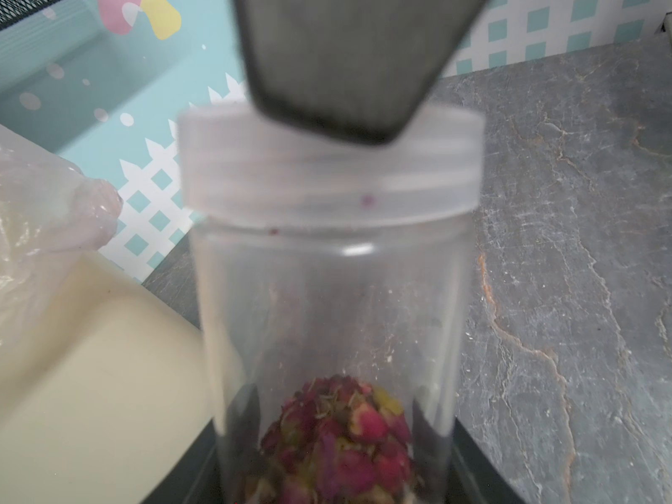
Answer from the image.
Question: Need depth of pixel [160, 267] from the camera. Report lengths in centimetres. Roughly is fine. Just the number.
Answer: 52

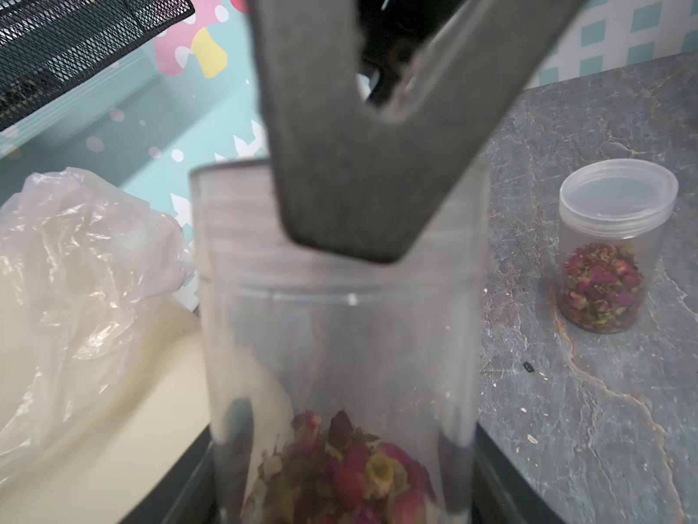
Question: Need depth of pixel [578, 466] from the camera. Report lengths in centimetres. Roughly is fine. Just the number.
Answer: 20

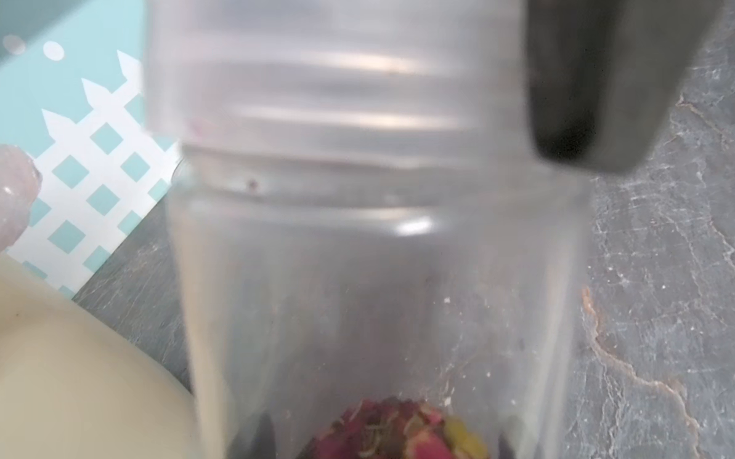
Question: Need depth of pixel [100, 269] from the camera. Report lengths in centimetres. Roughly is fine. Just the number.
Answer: 53

